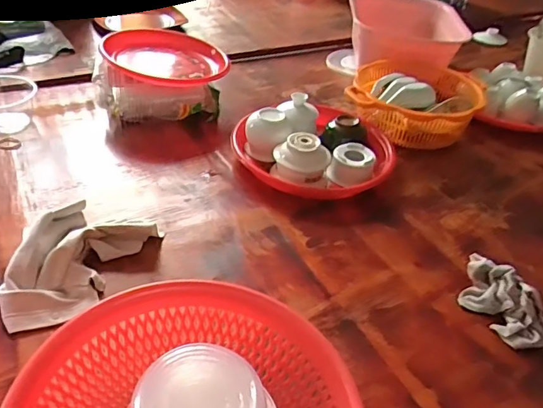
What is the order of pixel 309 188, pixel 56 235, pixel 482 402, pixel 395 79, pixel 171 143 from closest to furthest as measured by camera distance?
pixel 482 402 → pixel 56 235 → pixel 309 188 → pixel 171 143 → pixel 395 79

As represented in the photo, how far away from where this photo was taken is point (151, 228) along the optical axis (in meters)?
0.599

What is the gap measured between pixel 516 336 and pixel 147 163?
0.535 m

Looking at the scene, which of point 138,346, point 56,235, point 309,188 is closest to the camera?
point 138,346

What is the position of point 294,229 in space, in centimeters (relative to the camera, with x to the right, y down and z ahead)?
(3.1, 3.4, 65.9)

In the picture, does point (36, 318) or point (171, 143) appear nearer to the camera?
point (36, 318)

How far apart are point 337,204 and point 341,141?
10.9cm

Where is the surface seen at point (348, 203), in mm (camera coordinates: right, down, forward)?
(116, -1, 757)

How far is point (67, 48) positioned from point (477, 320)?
901 mm

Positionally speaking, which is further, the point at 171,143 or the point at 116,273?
the point at 171,143

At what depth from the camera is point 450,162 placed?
84.6 centimetres

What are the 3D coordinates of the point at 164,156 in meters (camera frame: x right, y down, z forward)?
(-0.167, -0.074, 0.767)

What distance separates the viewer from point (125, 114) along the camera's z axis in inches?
32.54

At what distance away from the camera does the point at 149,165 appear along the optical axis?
742 mm

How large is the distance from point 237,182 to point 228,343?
309 mm

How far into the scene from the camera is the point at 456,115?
2.595ft

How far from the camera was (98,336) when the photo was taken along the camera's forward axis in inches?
16.72

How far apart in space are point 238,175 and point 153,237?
179mm

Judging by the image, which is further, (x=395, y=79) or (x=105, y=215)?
(x=395, y=79)

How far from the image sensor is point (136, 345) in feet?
1.480

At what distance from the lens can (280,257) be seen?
0.608 m

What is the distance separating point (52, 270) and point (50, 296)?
0.104ft

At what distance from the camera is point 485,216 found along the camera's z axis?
735 millimetres
